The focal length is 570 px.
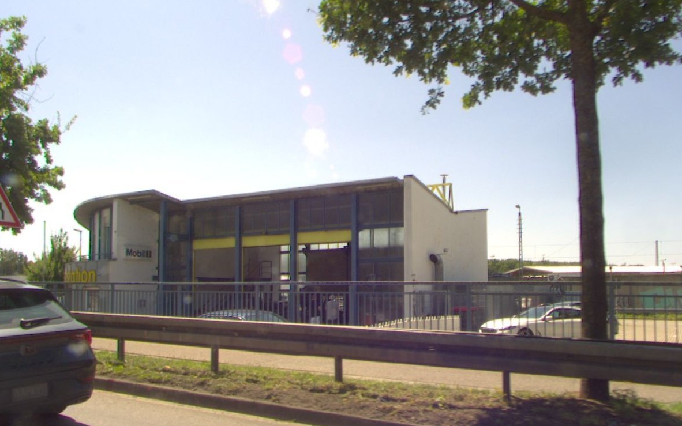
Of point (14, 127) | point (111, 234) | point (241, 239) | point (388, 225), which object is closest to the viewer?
point (14, 127)

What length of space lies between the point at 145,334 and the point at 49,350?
293 centimetres

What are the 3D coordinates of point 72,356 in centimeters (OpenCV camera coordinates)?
(-241, 124, 510)

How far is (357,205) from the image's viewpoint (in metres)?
23.8

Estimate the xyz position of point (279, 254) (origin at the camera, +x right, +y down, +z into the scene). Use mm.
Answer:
(-4107, 2719, 38341)

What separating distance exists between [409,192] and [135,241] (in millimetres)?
14192

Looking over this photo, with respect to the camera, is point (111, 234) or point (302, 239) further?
point (111, 234)

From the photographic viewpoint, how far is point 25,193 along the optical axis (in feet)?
41.9

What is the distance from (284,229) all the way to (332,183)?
3411mm

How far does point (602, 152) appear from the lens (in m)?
5.26

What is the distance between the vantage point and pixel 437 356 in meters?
5.39

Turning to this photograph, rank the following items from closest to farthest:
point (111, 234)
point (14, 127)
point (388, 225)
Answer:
point (14, 127), point (388, 225), point (111, 234)

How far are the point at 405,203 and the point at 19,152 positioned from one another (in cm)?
1428

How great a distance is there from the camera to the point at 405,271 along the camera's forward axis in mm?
22160

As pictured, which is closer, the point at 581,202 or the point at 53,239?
the point at 581,202

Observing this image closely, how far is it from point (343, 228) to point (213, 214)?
24.4ft

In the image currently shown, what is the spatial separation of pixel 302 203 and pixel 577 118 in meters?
20.3

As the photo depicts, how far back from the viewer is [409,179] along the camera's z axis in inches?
889

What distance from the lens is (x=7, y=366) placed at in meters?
4.60

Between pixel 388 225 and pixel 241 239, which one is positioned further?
pixel 241 239

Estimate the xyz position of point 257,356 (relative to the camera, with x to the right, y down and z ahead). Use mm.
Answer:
(-1470, 2433, 9849)

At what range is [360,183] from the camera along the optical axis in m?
22.9

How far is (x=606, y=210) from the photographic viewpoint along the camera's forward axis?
524 centimetres
